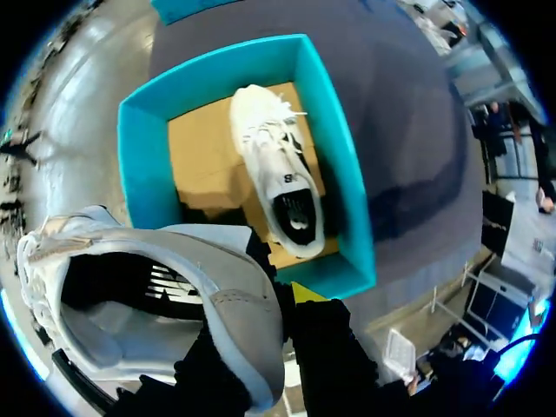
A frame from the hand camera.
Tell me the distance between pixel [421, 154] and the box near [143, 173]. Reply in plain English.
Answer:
The Euclidean distance from pixel [421, 154] to the box near [143, 173] measures 570mm.
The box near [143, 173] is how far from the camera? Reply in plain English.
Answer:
The box near [143, 173] has a depth from the camera of 228mm.
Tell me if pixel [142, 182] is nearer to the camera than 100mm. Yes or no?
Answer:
No
